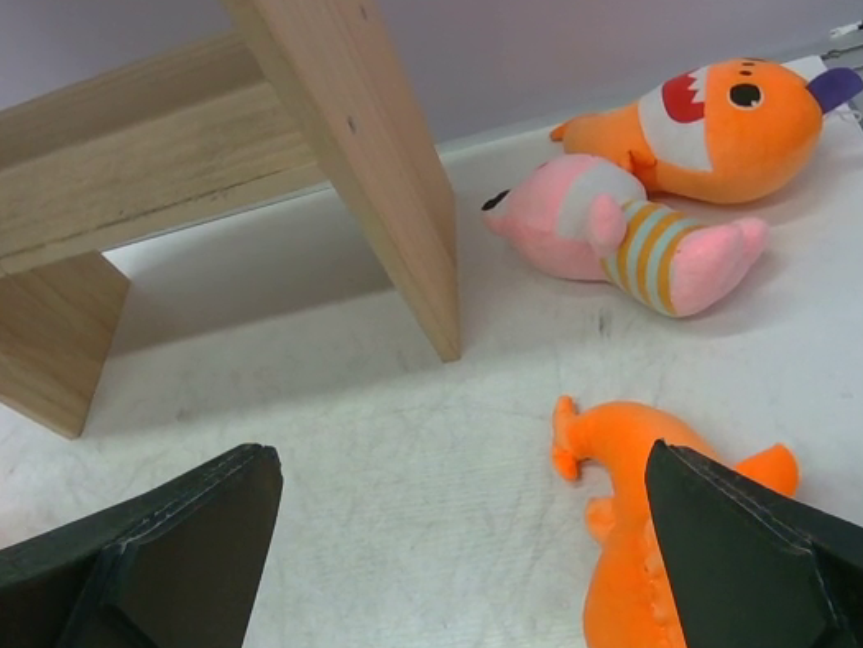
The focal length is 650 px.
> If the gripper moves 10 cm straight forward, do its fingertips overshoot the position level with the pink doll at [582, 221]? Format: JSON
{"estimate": false}
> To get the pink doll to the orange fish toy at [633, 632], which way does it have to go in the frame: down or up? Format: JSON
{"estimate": "down"}
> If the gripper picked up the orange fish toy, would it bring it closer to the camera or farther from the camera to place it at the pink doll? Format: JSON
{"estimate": "farther"}
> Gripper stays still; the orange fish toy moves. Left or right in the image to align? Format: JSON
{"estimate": "left"}
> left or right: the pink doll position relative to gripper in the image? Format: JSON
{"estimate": "right"}
